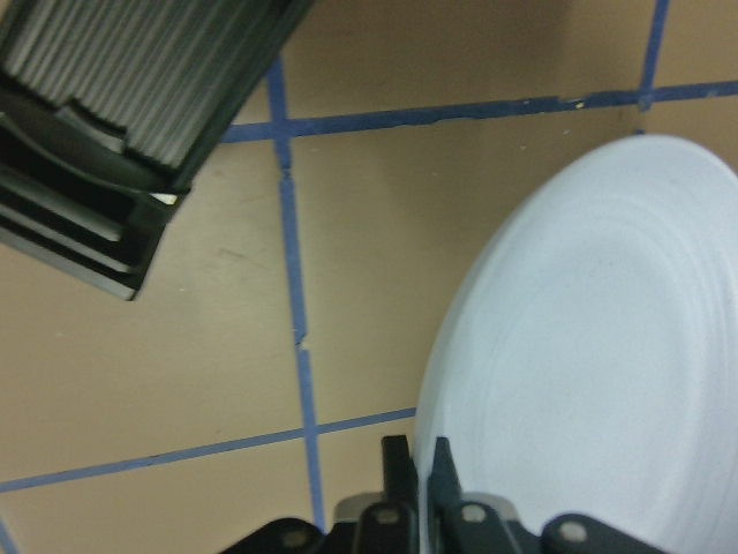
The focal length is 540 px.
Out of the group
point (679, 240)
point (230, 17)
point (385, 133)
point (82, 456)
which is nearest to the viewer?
point (679, 240)

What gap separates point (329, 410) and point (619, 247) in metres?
0.301

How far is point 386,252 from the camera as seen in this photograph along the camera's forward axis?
384 mm

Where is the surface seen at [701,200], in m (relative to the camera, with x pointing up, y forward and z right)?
(0.028, 0.203, 0.122)

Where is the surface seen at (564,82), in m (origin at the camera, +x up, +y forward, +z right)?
(0.125, 0.349, 0.120)

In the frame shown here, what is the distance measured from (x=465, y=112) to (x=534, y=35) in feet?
0.199

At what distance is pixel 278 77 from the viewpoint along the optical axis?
311 millimetres

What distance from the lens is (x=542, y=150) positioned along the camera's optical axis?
37.0cm

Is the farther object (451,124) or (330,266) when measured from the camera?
(330,266)

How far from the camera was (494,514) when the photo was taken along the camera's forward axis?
0.115 metres

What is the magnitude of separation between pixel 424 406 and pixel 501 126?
9.46 inches

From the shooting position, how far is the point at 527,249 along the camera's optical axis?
19.5 cm

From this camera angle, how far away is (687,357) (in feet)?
0.733

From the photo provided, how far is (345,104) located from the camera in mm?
326

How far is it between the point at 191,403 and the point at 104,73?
0.795ft

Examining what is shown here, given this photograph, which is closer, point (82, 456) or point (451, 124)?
point (451, 124)

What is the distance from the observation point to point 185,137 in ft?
0.981

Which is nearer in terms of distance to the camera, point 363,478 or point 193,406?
point 193,406

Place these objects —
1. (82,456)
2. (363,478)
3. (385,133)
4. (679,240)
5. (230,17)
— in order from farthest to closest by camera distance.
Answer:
(363,478) > (82,456) > (385,133) > (230,17) > (679,240)

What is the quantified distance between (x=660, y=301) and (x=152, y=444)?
37.7 centimetres

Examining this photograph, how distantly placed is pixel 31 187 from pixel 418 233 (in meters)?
0.232

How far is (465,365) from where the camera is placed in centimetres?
19.4

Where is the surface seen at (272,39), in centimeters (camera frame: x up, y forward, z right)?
(12.5, 28.6, -5.6)
